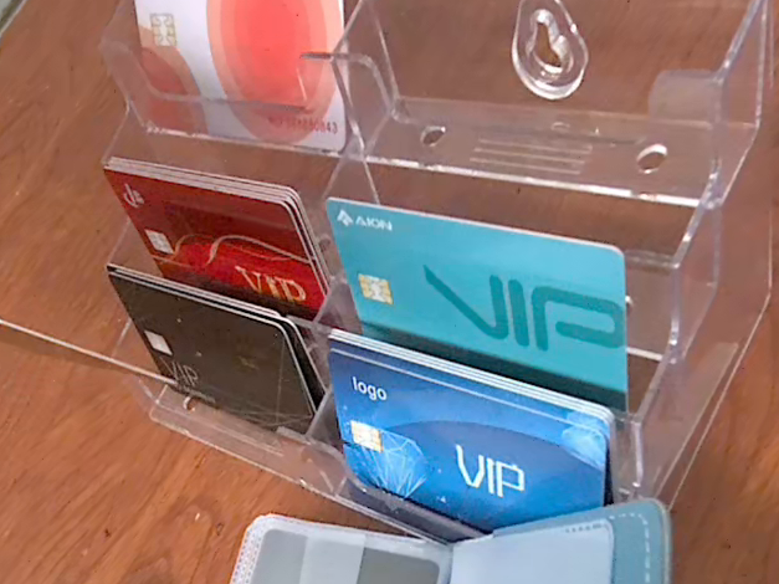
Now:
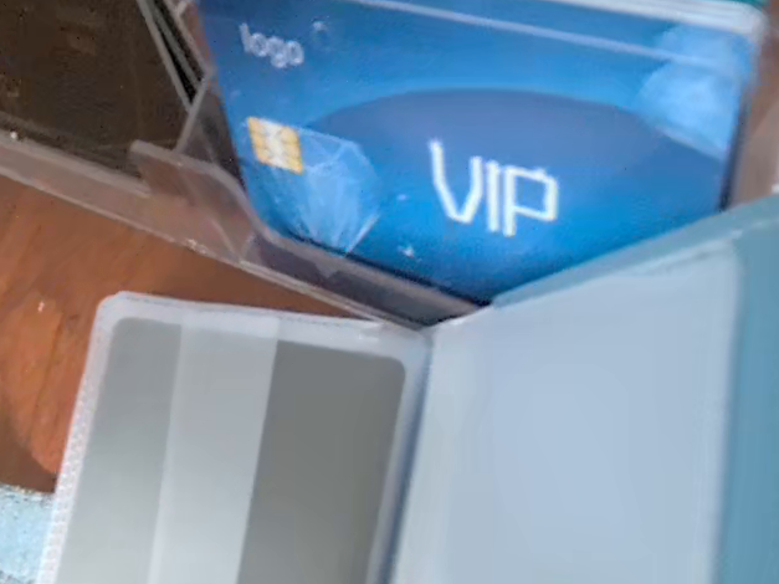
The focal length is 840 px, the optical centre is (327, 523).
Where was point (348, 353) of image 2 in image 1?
[406, 557]
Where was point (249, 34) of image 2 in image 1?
[356, 382]
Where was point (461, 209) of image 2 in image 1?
[473, 480]
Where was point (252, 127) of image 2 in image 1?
[353, 425]
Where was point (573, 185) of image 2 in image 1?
[532, 475]
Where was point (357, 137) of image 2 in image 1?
[414, 437]
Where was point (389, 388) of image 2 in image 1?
[429, 578]
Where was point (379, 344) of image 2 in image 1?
[424, 552]
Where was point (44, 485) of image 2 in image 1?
out of view
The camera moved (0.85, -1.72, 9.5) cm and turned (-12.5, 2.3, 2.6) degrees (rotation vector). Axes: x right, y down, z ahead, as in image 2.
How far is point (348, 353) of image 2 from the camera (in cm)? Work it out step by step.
Match in image 1: (406, 557)
Lens distortion: small, but non-square pixels can throw off triangulation
Depth by eye ≈ 13.9 cm
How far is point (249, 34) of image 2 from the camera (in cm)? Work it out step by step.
Match in image 1: (356, 382)
Lens distortion: small, but non-square pixels can throw off triangulation
Depth by eye ≈ 13.5 cm
